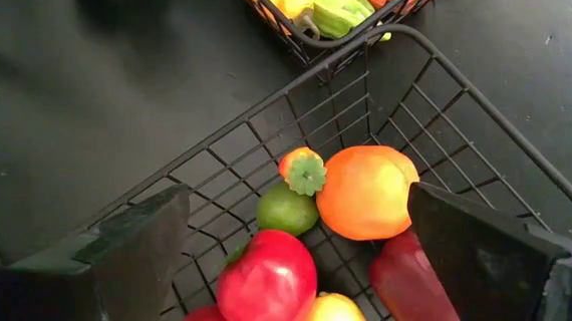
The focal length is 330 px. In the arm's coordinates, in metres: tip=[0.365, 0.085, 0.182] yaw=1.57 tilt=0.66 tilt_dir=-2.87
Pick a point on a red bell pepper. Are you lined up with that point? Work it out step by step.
Red bell pepper: pixel (404, 280)
Going straight down, the gripper lands at: (326, 217)
Error right in the picture ≈ 0.050 m
Error up in the picture ≈ -0.042 m
Picture right, in the arm's axes = (cos(yaw), sin(yaw)) = (cos(1.57), sin(1.57)) = (0.001, 1.000)
Picture up, in the arm's axes = (-sin(yaw), cos(yaw)) = (-1.000, 0.001)
Move = error right · picture right + error up · picture up = 0.050 · (0.001, 1.000) + (-0.042) · (-1.000, 0.001) = (0.042, 0.050) m
Goal = tip + move = (0.365, 0.085) + (0.042, 0.050) = (0.407, 0.135) m
Distance to move = √(0.042² + 0.050²) = 0.065 m
Lined up (within 0.02 m)? 0.065 ≥ 0.02, so no
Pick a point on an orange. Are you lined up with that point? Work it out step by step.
Orange: pixel (371, 174)
Going straight down, the gripper lands at: (326, 217)
Error right in the picture ≈ 0.033 m
Error up in the picture ≈ 0.027 m
Picture right, in the arm's axes = (cos(yaw), sin(yaw)) = (cos(1.57), sin(1.57)) = (0.001, 1.000)
Picture up, in the arm's axes = (-sin(yaw), cos(yaw)) = (-1.000, 0.001)
Move = error right · picture right + error up · picture up = 0.033 · (0.001, 1.000) + 0.027 · (-1.000, 0.001) = (-0.027, 0.033) m
Goal = tip + move = (0.365, 0.085) + (-0.027, 0.033) = (0.338, 0.118) m
Distance to move = √((-0.027)² + 0.033²) = 0.043 m
Lined up (within 0.02 m)? 0.043 ≥ 0.02, so no
